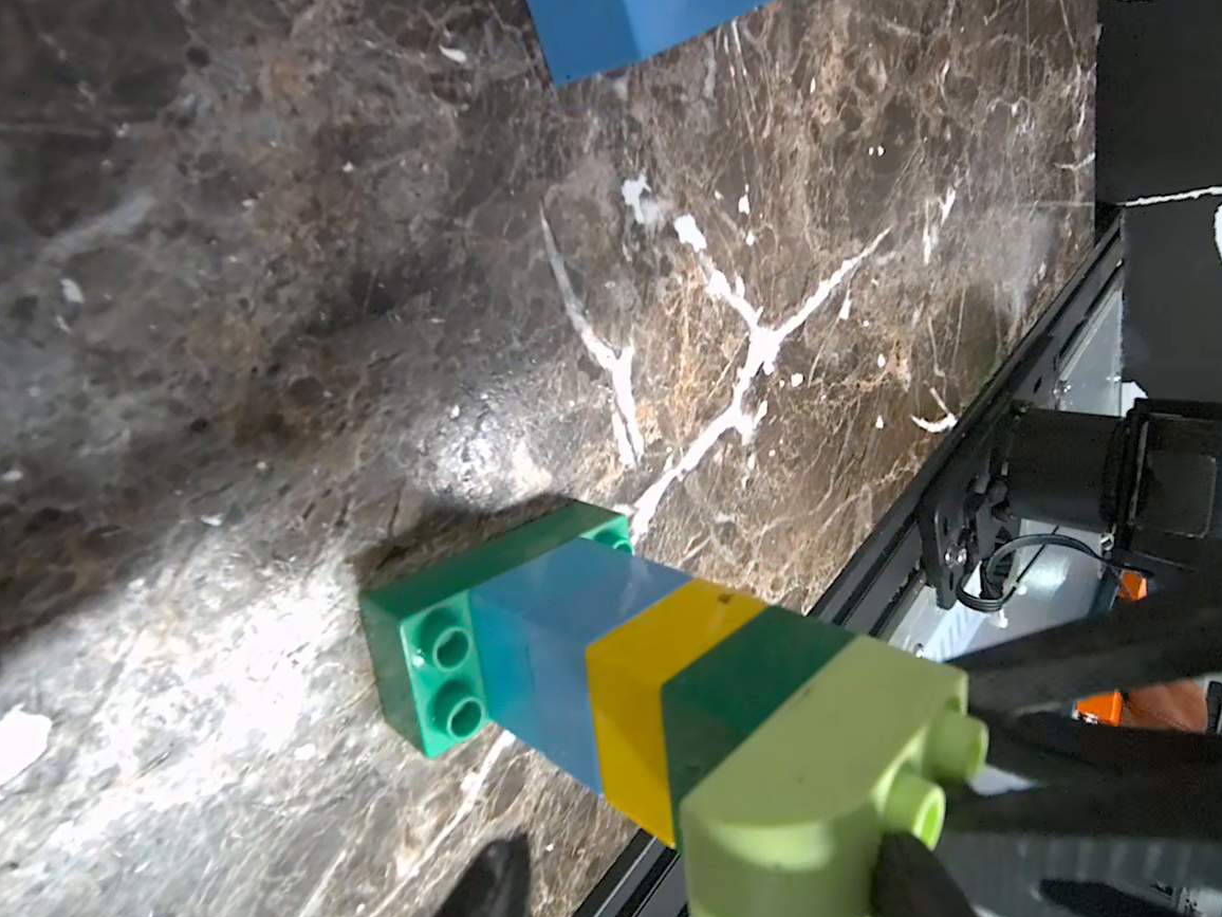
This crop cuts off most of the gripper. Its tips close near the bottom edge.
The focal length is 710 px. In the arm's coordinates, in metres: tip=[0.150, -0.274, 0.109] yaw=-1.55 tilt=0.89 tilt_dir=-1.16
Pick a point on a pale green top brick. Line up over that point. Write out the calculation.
Pale green top brick: pixel (791, 835)
Going straight down, the gripper lands at: (691, 864)
Offset right in the image ≈ 0.003 m
Offset up in the image ≈ 0.008 m
Image right, in the arm's axes = (cos(yaw), sin(yaw)) = (cos(-1.55), sin(-1.55)) = (0.021, -1.000)
Image up, in the arm's axes = (-sin(yaw), cos(yaw)) = (1.000, 0.021)
Move = offset right × image right + offset up × image up = 0.003 × (0.021, -1.000) + 0.008 × (1.000, 0.021) = (0.008, -0.003) m
Target = tip + move = (0.150, -0.274) + (0.008, -0.003) = (0.158, -0.277) m
Length of the move = √(0.008² + (-0.003)²) = 0.009 m
Already lined up (within 0.02 m)? 0.009 < 0.02, so yes
